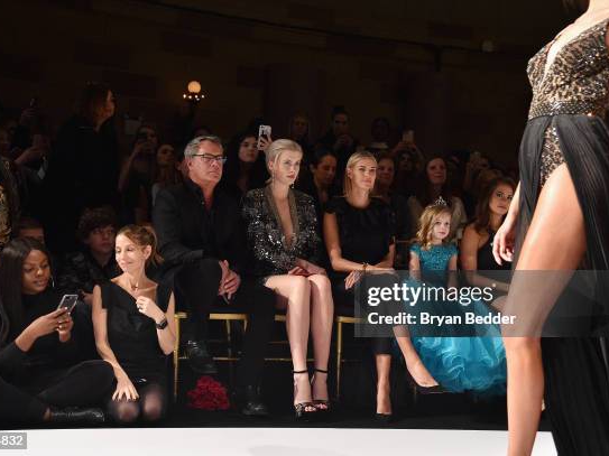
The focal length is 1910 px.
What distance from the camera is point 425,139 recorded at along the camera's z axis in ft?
55.0

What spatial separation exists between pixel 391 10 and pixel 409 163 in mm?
6222

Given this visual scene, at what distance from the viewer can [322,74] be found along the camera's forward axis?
15.9 m

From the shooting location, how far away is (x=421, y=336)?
27.6 feet

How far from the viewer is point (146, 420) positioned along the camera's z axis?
751cm

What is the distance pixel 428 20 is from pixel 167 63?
3.36m

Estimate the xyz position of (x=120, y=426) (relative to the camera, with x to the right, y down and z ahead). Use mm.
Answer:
(-712, 768, 7382)

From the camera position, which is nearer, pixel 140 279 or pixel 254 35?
pixel 140 279

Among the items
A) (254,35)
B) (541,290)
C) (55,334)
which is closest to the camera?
(541,290)

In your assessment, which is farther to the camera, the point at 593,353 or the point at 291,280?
the point at 291,280

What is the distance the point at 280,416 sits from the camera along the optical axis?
8054mm

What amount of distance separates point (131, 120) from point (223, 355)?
5.31 m

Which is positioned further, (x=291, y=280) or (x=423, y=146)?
(x=423, y=146)

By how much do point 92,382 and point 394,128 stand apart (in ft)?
33.6

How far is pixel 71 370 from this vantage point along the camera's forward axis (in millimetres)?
7385

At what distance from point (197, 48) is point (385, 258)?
690cm

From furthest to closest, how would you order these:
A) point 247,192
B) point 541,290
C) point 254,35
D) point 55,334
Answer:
point 254,35, point 247,192, point 55,334, point 541,290

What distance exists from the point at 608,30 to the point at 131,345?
3954mm

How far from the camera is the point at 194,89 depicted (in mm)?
15479

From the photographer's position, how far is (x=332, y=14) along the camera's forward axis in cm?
1695

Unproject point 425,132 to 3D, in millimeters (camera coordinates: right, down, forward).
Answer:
(1073, -845, 16913)

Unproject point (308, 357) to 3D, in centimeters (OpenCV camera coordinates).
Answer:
(2, 60, 883)

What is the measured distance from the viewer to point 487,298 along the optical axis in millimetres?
8982
